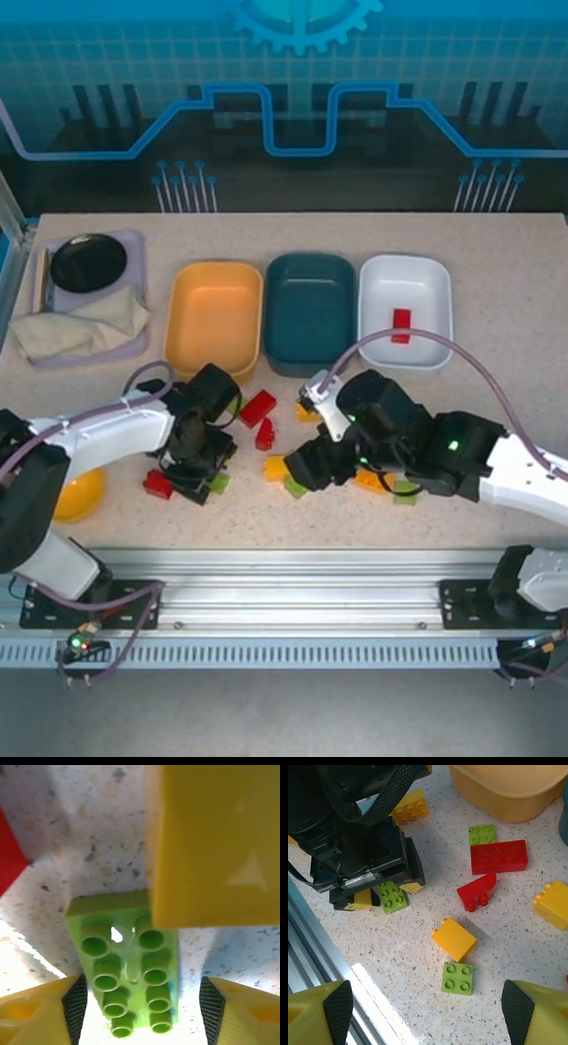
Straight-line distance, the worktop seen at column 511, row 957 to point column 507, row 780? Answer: I'd say 247 mm.
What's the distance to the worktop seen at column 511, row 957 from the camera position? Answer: Close to 254 mm.
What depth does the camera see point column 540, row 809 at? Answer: Depth: 280 mm.
